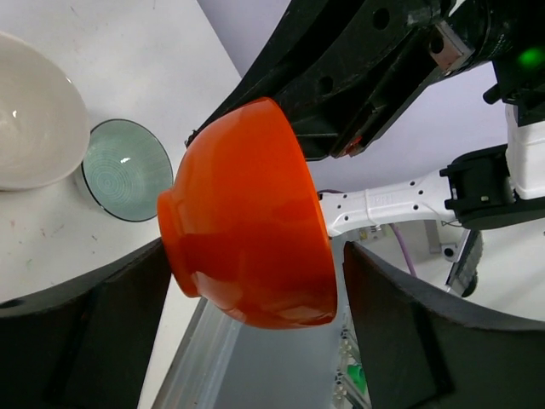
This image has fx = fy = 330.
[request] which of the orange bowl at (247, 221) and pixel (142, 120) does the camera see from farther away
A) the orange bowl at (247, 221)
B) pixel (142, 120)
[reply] B)
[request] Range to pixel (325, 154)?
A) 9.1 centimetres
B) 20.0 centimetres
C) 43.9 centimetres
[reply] B)
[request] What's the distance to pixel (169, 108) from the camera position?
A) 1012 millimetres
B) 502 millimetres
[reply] B)
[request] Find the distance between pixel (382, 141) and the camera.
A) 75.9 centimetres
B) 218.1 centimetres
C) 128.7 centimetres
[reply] A)
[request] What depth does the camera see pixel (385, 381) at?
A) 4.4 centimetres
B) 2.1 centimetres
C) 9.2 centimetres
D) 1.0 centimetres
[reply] C)
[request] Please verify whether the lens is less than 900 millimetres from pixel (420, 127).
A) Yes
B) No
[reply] A)
